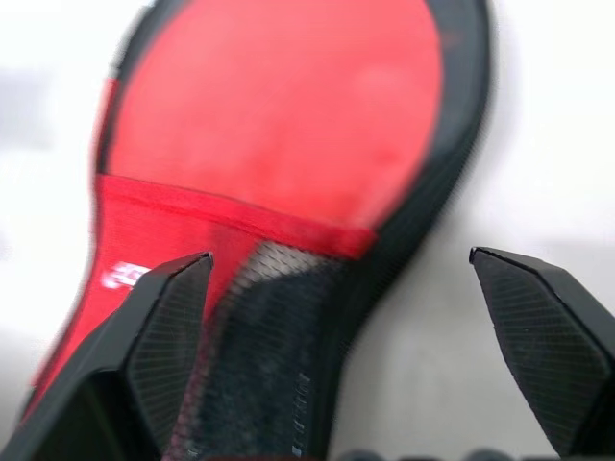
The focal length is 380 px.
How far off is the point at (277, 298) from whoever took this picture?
Approximately 12.8cm
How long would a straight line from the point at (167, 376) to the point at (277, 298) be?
Approximately 6.0cm
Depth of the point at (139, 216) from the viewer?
Approximately 15.4cm
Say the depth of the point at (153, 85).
Approximately 18.4cm
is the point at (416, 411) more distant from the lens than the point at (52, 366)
No
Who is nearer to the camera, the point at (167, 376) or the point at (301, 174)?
The point at (167, 376)
